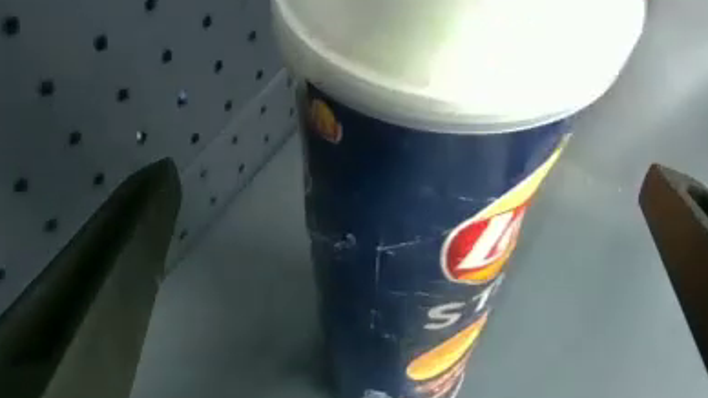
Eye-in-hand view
The point at (15,201) from the blue can located at (444,199), distance (cm)?
16.8
What's the as-the-crow-flies distance from the point at (152,24) to the point at (53,68) (cm)?
4.5
Measure how far the point at (369,313) and the point at (161,327) are from each other. Report lengths in cm.
16.3
How far from the camera would you say the blue can located at (444,199) is (cm)?
11.7
If I'm looking through this camera, how far away is the point at (53,68) (cm)?
20.5
Tell me which of the point at (619,37) and the point at (161,327) sits nearer to the lens.
point at (619,37)
Estimate depth: the point at (15,201). Report lengths in cm.
21.4
